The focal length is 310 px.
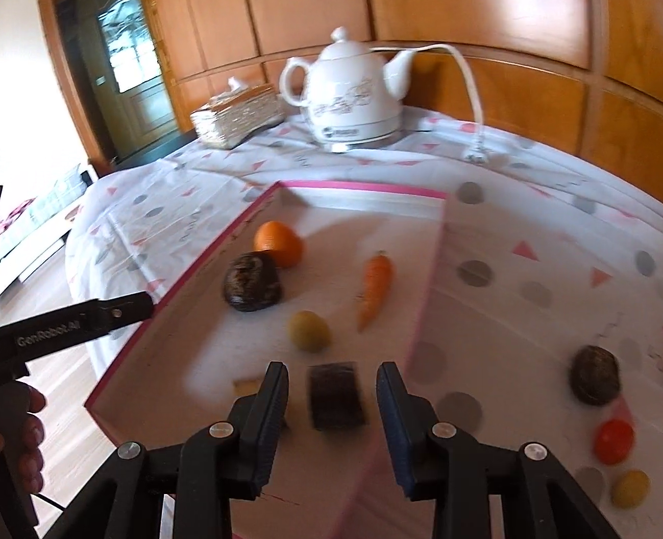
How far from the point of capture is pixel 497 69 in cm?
34.1

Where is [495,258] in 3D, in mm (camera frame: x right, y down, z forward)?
(139, -11, 241)

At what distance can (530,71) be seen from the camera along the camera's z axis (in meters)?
0.305

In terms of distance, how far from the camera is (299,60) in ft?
1.396

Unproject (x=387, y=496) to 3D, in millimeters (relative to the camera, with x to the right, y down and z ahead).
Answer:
(29, 115, 128)

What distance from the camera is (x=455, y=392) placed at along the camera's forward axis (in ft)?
0.542

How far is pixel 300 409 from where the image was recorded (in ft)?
0.557

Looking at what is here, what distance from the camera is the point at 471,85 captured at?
1.004 feet

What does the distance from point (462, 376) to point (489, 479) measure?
0.121 m

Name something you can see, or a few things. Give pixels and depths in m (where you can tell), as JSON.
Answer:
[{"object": "yellow fruit", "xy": [631, 488]}, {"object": "large dark round fruit", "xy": [252, 283], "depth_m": 0.219}, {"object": "yellow-green fruit", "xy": [309, 331], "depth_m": 0.188}, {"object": "pink-edged cardboard tray", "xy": [424, 282], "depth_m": 0.228}, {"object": "red fruit", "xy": [613, 441]}, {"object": "carrot", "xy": [375, 285], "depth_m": 0.216}]

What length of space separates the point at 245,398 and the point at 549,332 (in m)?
0.206

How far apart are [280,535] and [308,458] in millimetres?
47

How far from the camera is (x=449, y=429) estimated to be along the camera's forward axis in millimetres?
72

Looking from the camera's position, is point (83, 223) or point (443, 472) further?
point (83, 223)

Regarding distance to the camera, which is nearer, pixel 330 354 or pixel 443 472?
pixel 443 472

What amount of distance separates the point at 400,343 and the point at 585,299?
16.8cm

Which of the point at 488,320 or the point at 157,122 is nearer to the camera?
the point at 488,320

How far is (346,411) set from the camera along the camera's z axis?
138 mm
